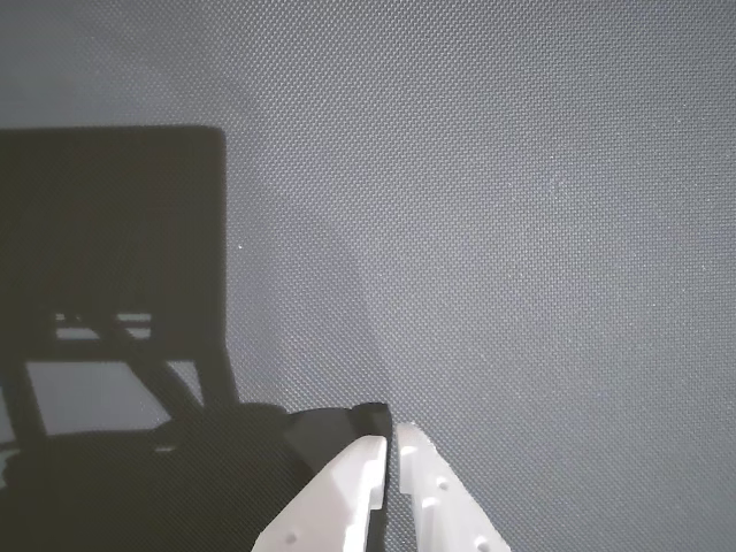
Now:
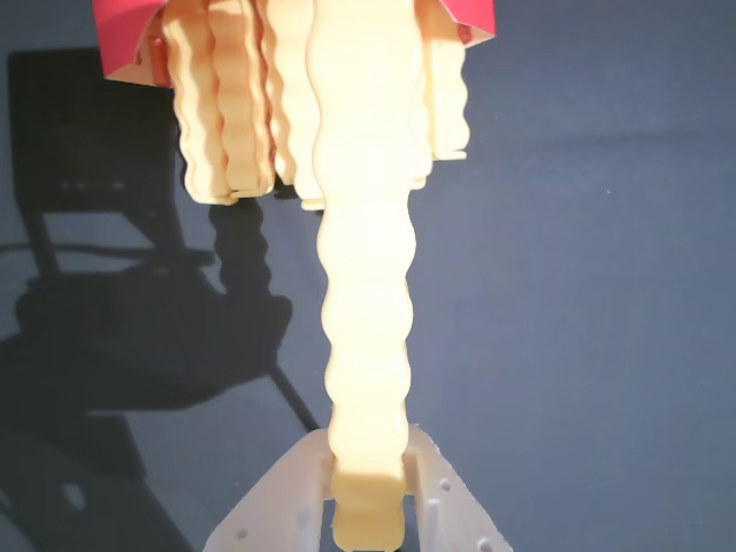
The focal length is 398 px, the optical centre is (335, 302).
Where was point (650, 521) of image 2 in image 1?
out of view
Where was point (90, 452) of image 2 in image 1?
out of view
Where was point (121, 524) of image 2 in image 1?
out of view
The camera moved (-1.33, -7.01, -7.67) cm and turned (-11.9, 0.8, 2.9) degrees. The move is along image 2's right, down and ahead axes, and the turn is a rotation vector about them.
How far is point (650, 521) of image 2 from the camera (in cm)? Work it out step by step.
Same point in image 1: out of view, so can't triangulate
Depth by eye ≈ 20.1 cm
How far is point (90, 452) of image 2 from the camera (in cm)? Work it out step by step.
Same point in image 1: out of view, so can't triangulate
Depth by eye ≈ 17.2 cm
